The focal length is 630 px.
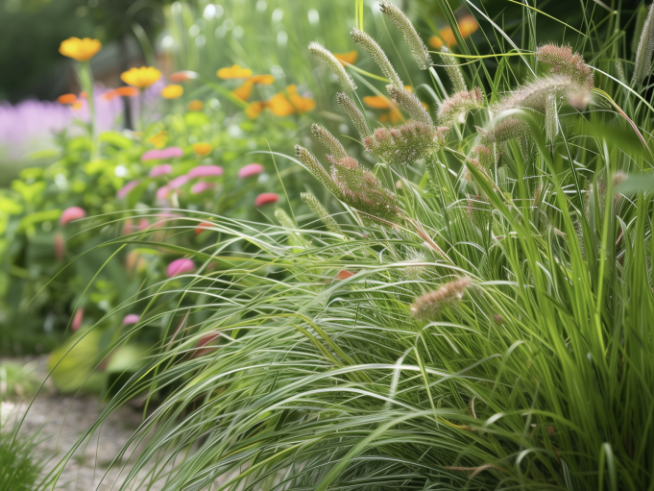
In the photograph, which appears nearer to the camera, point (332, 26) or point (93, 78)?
point (332, 26)

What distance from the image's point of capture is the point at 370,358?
114 cm

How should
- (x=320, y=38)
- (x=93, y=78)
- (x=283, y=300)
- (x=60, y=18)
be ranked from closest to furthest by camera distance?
(x=283, y=300) < (x=320, y=38) < (x=93, y=78) < (x=60, y=18)

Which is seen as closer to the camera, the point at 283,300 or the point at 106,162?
the point at 283,300

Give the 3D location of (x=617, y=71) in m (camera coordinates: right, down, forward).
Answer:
(0.55, -0.33, 1.22)

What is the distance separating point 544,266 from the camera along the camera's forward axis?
3.38 ft

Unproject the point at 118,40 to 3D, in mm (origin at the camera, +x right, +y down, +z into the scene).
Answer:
(-1656, -1625, 4980)

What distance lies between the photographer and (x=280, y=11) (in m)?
3.62

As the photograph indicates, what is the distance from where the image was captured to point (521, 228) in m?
0.88

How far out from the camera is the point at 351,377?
1072 millimetres

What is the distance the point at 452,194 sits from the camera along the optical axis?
1142 mm

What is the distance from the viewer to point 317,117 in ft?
7.77

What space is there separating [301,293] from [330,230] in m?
0.15

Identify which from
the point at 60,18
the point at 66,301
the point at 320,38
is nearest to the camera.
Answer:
the point at 66,301

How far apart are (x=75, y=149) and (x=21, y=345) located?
91 cm

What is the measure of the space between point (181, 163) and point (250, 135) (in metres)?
0.55

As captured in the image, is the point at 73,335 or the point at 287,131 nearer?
the point at 73,335

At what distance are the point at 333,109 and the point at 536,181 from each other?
1261 millimetres

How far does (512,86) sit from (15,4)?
17043mm

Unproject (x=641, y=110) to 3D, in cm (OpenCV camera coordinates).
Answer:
(79, -34, 161)

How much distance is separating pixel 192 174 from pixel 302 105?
459mm

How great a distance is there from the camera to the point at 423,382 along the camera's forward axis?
1.05 m

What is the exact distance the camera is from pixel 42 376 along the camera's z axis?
233 centimetres
